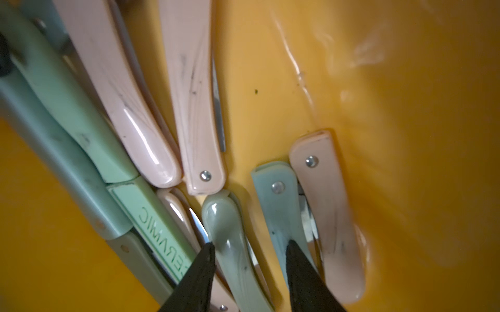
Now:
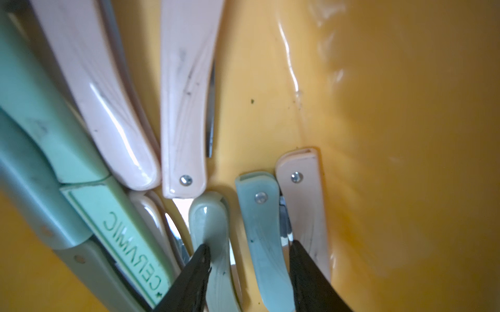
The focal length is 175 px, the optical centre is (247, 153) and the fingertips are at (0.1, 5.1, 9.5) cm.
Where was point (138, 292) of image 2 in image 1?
[173, 280]
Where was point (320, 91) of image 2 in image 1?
[321, 69]
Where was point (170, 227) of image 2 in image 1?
[195, 221]
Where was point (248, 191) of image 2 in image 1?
[264, 182]
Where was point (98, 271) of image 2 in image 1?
[139, 259]
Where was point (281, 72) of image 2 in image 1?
[281, 57]
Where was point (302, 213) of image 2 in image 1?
[322, 200]
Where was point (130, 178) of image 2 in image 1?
[154, 177]
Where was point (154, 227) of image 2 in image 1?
[180, 221]
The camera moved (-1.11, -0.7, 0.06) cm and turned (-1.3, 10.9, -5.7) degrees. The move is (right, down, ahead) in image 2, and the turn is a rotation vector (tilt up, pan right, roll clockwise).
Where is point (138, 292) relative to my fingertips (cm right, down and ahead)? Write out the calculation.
Match in image 1: (173, 280)
Lens distortion: small
Without the rotation = (173, 280) rotated by (1.3, -10.9, 5.7) degrees = (118, 278)
Disparity in x = 118 - 138 = -20 px
Pixels from centre = 118 - 247 = -129 px
Depth = (focal length * move right - pixels from centre * move ahead) / disparity = (175 * (-1.11) - (-129) * 0.06) / (-20) = (-194.25 - (-7.74)) / (-20) = -186.51 / (-20) = 9.3 cm
Right of the camera: about -5.8 cm
Down from the camera: about 6.9 cm
From the fingertips = (right, down, depth) - fingertips = (-5.8, 6.9, 9.3) - (0.1, 5.1, 9.5) = (-5.9, 1.8, -0.2) cm
Between the fingers? no
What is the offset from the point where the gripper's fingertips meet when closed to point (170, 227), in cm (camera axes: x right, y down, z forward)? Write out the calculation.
Match in image 1: (195, 221)
Lens distortion: small
Without the rotation = (195, 221) rotated by (1.3, -10.9, 5.7) degrees = (150, 214)
Disparity in x = 150 - 170 = -20 px
Pixels from centre = 150 - 247 = -97 px
Depth = (focal length * move right - pixels from centre * move ahead) / disparity = (175 * (-1.11) - (-97) * 0.06) / (-20) = (-194.25 - (-5.82)) / (-20) = -188.43 / (-20) = 9.4 cm
Right of the camera: about -4.1 cm
Down from the camera: about 3.7 cm
From the fingertips = (right, down, depth) - fingertips = (-4.1, 3.7, 9.4) - (0.1, 5.1, 9.5) = (-4.2, -1.4, -0.1) cm
Between the fingers? maybe
